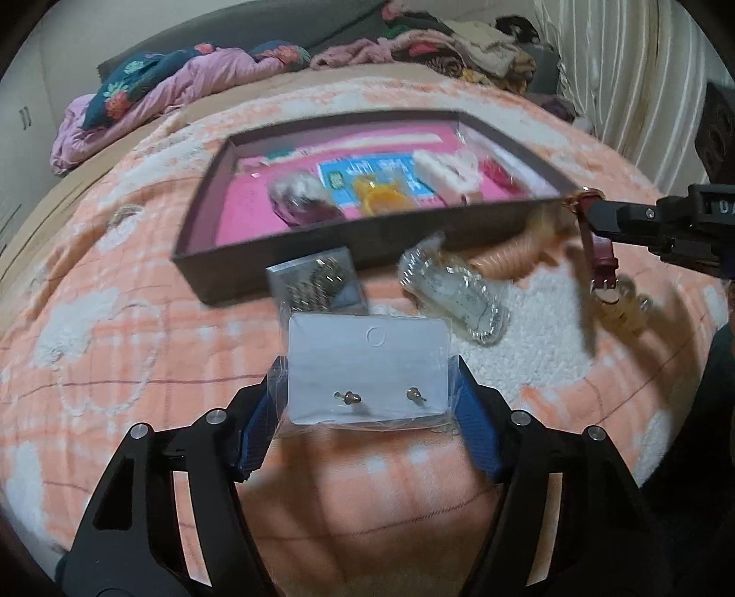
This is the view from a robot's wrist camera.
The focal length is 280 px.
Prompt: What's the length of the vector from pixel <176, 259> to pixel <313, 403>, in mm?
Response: approx. 110 mm

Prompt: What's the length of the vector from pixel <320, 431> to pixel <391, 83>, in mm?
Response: approx. 776 mm

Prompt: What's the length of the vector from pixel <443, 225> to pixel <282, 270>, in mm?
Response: approx. 94 mm

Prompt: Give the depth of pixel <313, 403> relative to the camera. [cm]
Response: approx. 8.7 cm

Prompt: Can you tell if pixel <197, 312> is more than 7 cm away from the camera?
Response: yes

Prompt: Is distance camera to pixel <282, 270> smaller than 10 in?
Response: yes

